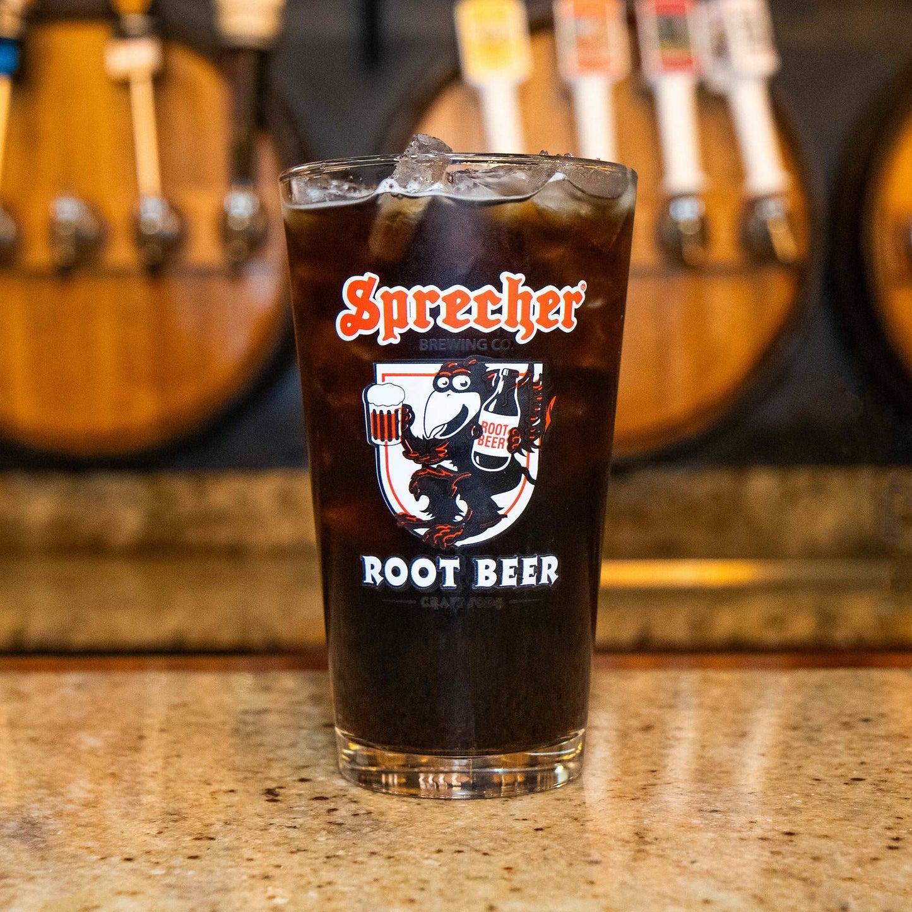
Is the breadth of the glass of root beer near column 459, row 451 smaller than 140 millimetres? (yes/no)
Yes.
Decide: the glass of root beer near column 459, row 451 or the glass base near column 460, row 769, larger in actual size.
The glass of root beer.
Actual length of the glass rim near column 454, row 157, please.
About 87 millimetres.
